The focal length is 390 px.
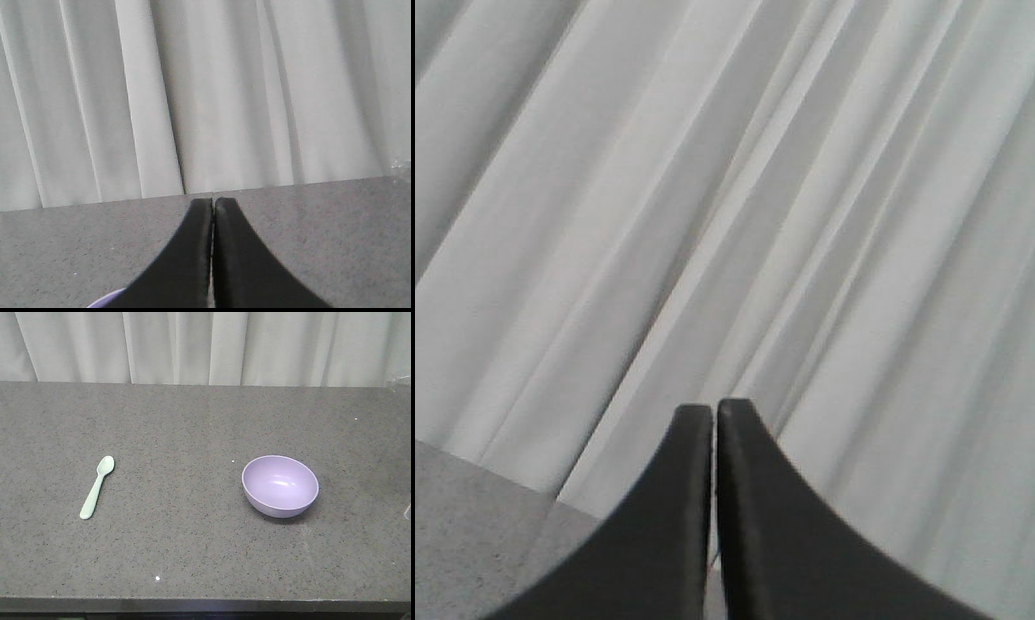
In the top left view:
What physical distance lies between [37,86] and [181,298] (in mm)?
845

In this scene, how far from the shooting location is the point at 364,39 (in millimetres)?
753

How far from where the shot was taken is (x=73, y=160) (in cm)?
87.7

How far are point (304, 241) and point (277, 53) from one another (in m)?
0.372

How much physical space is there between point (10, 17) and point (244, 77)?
47.5 cm

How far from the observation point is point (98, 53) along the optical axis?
0.794 m

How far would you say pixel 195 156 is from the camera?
84.8 centimetres

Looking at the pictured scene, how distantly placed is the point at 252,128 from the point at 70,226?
1.340 feet

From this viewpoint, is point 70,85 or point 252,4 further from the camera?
point 70,85

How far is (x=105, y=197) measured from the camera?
34.78 inches

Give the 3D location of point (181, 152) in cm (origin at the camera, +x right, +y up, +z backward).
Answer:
(-5.1, 0.3, -84.5)

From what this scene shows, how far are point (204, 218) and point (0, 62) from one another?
864 mm

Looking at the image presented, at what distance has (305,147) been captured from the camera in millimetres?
818

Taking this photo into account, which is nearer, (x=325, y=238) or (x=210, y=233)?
(x=210, y=233)

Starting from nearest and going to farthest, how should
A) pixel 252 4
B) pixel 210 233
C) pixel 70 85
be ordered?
pixel 210 233 → pixel 252 4 → pixel 70 85

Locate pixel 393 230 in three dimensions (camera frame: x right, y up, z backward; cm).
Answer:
(28.5, -11.6, -60.6)

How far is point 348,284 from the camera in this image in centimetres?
50.9

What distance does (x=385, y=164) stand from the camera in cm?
80.5

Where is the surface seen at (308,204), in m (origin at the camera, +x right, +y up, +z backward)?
(0.189, -0.092, -0.732)

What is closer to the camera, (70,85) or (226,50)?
(226,50)

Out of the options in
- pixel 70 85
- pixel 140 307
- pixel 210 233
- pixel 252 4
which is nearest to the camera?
pixel 140 307

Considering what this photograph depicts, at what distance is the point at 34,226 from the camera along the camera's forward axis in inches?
32.24

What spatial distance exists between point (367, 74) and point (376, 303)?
0.461 metres
